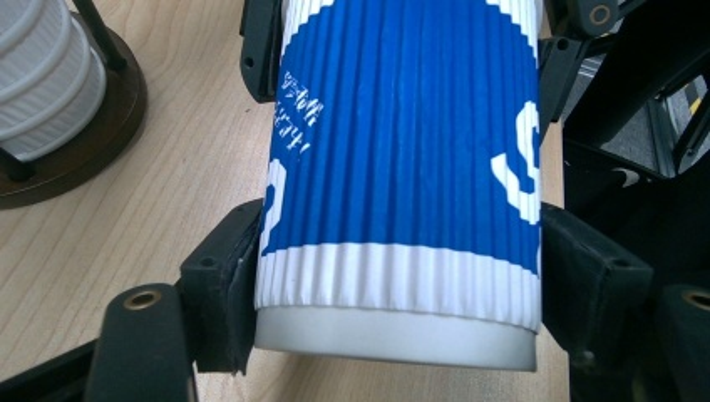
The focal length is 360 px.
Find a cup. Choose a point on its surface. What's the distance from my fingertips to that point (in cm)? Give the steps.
Where the fingertips would meet: pixel (386, 225), depth ≈ 11.4 cm
Cup: pixel (397, 273), depth ≈ 5.5 cm
Forward = object depth - fingertip depth = 5.5 - 11.4 = -5.9 cm
Right of the fingertips ≈ -0.3 cm
Down from the fingertips ≈ 0.4 cm
Total distance = √(forward² + right² + down²) = √((-5.9)² + (-0.3)² + 0.4²) = 5.9 cm
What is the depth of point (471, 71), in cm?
6.3
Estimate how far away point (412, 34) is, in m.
0.062
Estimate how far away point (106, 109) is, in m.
0.162
